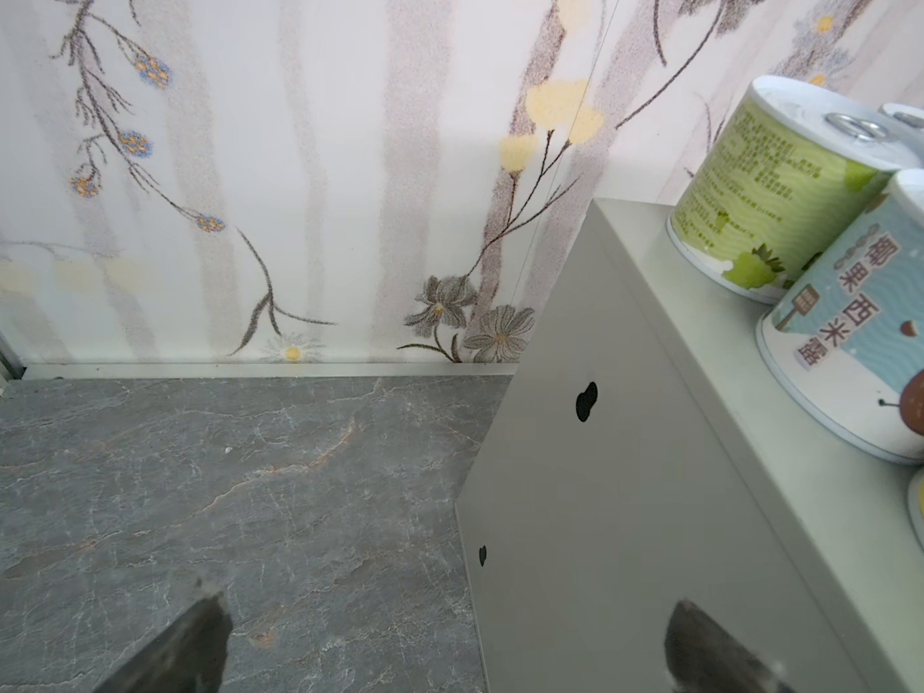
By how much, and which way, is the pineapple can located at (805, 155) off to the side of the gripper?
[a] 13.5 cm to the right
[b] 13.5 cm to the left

[a] 13.5 cm to the right

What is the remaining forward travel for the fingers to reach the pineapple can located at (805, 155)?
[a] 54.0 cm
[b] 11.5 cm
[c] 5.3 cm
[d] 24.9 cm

[b] 11.5 cm

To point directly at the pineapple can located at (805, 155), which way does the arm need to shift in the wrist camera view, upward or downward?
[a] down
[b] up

[b] up

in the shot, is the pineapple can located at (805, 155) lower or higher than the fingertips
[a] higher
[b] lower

[a] higher

